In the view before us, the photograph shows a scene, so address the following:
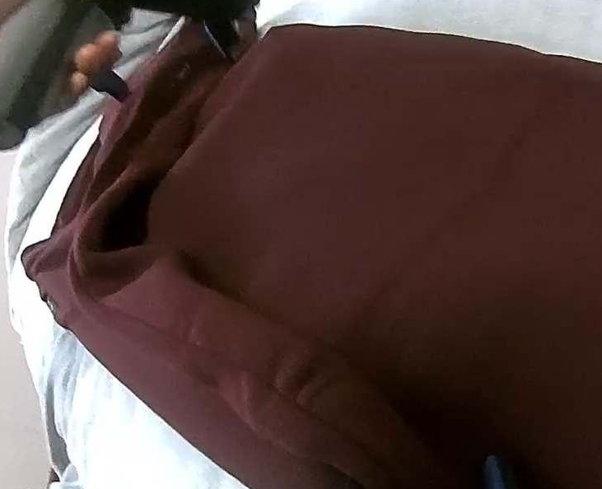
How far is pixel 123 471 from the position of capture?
270mm

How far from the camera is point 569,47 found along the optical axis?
0.595ft

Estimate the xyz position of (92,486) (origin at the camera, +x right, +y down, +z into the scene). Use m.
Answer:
(-0.153, 0.153, 0.298)

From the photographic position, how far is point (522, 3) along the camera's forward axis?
8.50 inches

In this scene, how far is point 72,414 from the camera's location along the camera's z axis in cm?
35.0

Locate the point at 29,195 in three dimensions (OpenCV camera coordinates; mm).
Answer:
(-462, -102, 761)

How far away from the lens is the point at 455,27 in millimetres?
239

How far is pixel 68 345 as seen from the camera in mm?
384

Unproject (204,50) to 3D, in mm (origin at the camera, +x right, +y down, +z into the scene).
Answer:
(-76, -142, 348)

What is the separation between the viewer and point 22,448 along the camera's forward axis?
1365 mm

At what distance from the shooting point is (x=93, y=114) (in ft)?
2.364

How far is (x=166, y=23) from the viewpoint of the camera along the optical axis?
0.665 m
